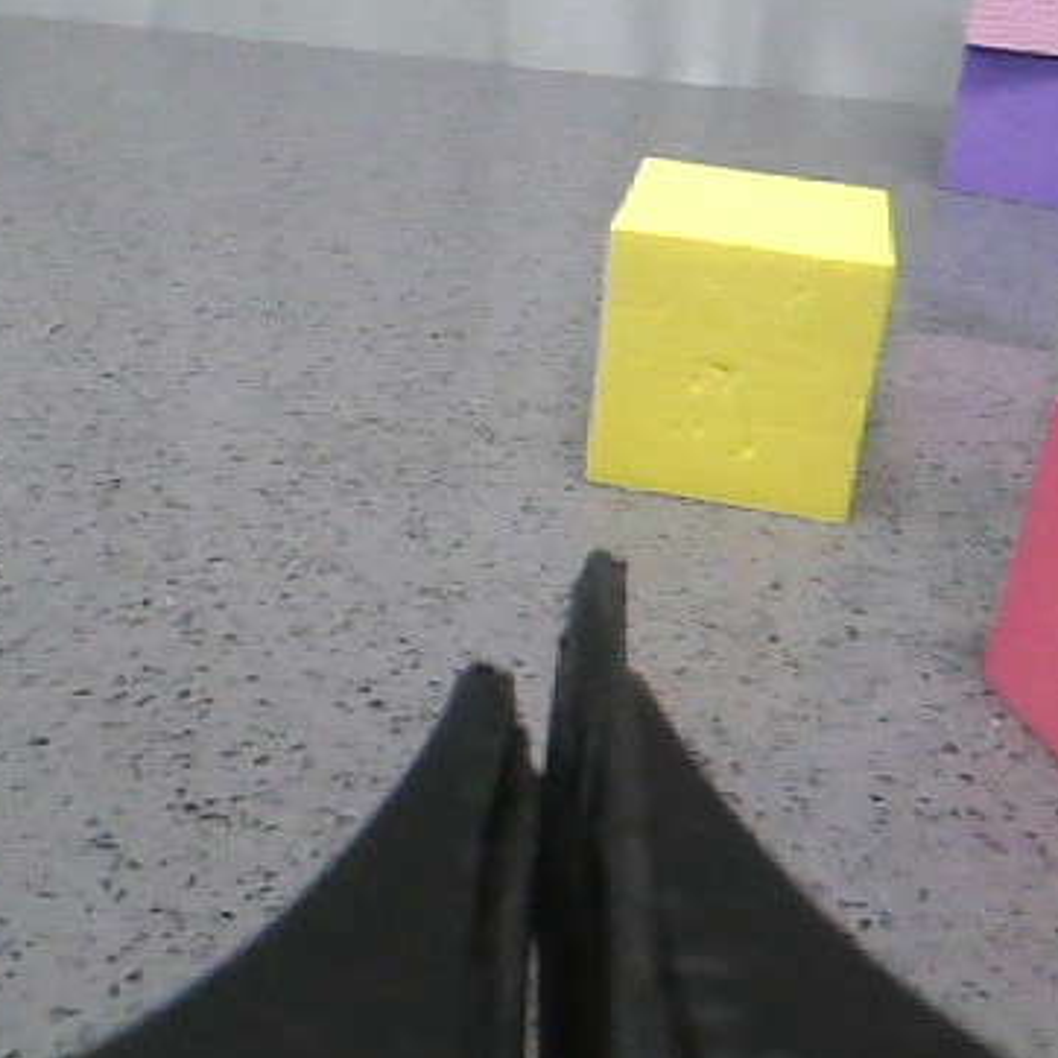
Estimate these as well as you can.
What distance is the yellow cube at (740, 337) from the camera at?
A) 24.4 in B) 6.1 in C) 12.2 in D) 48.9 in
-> C
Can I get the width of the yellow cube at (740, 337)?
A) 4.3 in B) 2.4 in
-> B
